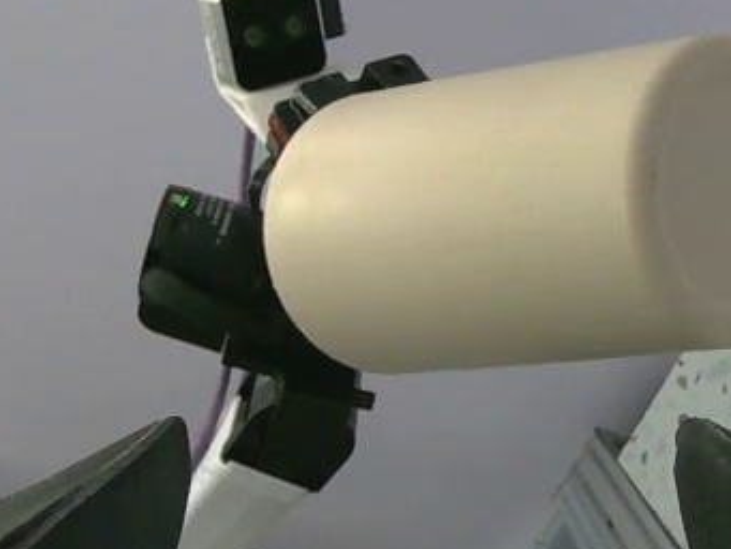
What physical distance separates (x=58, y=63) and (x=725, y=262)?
2.180 ft

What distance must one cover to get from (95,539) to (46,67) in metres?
0.68

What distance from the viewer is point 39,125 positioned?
28.70 inches

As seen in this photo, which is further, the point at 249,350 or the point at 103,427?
the point at 103,427

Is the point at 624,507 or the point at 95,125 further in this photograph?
the point at 624,507

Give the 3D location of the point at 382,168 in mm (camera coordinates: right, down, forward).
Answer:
(4, -25, 200)

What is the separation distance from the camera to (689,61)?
0.15 metres

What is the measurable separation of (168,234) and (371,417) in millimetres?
511

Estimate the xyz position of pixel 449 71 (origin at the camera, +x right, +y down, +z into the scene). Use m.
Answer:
(0.074, -0.175, 0.742)

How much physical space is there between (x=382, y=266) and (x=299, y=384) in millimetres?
226

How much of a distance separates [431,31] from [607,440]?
45.1cm

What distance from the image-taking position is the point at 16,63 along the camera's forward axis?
0.71 metres

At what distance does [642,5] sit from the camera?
738mm

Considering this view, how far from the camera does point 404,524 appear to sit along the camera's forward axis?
89.6 centimetres

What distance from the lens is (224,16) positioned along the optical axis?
338 millimetres

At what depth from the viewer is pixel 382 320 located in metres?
0.21

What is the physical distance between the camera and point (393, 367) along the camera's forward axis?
225 mm

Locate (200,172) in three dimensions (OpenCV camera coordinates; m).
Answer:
(-0.141, -0.087, 0.752)

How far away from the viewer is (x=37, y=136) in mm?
731

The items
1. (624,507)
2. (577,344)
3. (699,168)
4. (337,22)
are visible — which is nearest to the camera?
(699,168)

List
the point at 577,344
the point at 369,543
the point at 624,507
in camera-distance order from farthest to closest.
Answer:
the point at 369,543 → the point at 624,507 → the point at 577,344

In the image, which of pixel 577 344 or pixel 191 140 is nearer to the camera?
pixel 577 344

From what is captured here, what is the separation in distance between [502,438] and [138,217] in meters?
0.42
